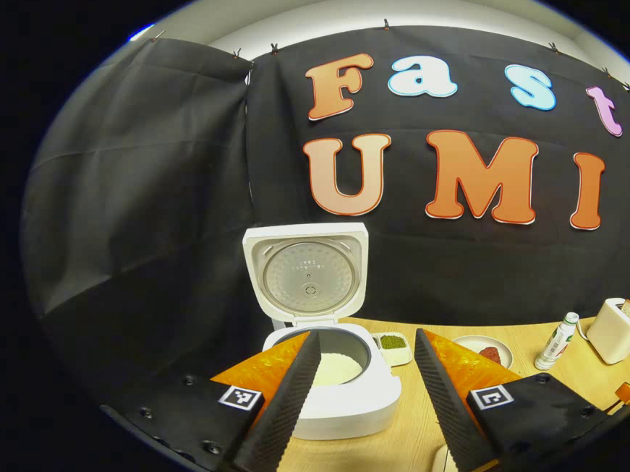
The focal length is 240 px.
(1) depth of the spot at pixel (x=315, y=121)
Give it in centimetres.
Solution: Close to 81 cm.
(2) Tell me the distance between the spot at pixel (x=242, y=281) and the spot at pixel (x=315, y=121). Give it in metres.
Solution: It's about 0.81 m.
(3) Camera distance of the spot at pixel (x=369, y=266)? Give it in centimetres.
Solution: Estimated at 81 cm.
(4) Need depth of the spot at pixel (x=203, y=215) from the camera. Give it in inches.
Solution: Depth: 32 in.
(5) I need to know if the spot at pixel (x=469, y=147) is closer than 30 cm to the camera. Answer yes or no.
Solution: No.
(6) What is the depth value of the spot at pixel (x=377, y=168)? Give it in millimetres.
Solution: The camera is 708 mm from the spot at pixel (x=377, y=168).
